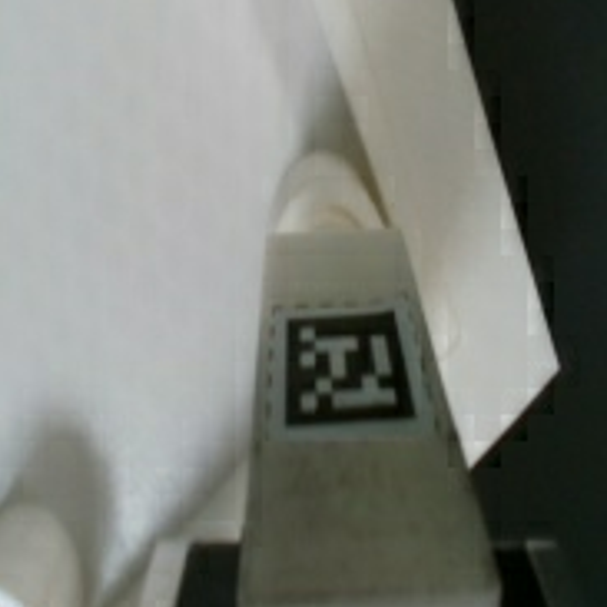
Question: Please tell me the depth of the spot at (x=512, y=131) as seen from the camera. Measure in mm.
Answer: It's roughly 157 millimetres from the lens.

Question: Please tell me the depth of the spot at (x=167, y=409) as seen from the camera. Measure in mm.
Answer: It's roughly 167 millimetres from the lens.

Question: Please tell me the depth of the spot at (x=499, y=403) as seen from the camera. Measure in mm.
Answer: It's roughly 143 millimetres from the lens.

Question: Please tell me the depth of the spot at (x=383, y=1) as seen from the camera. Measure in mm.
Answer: It's roughly 124 millimetres from the lens.

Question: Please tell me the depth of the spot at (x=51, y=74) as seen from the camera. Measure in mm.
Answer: It's roughly 150 millimetres from the lens.

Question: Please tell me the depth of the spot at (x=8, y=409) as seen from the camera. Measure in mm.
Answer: It's roughly 166 millimetres from the lens.

